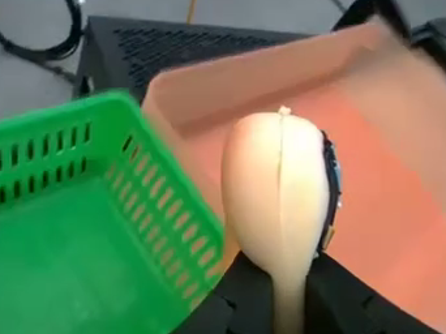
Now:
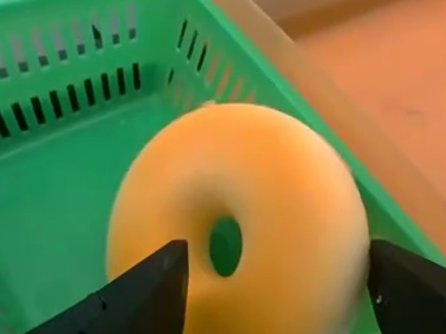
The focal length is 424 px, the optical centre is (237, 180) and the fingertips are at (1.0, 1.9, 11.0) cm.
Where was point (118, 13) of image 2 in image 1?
[79, 127]
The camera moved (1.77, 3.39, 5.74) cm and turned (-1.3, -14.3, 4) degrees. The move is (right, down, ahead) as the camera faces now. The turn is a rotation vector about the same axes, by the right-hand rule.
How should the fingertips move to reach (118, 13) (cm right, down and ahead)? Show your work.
Match in image 1: (79, 127)
Lens distortion: small
Without the rotation = (79, 127) rotated by (1.3, 14.3, -4) degrees = (188, 128)
Disparity in y = 128 - 13 = 115 px
Pixels from centre = 128 - 180 = -52 px
Depth = (focal length * move down - pixels from centre * move ahead) / disparity = (424 * 3.39 - (-52) * 5.74) / 115 = (1437.36 - (-298.48)) / 115 = 1735.84 / 115 = 15.1 cm
Right of the camera = (x - centre x) * depth / focal length = (118 - 237) * 15.1 / 424 = -4.2 cm
Down from the camera = (y - centre y) * depth / focal length = (13 - 180) * 15.1 / 424 = -5.9 cm
From the fingertips = (right, down, depth) - fingertips = (-4.2, -5.9, 15.1) - (1.0, 1.9, 11.0) = (-5.2, -7.8, 4.1) cm
Would closing now pinch that exact spot? no
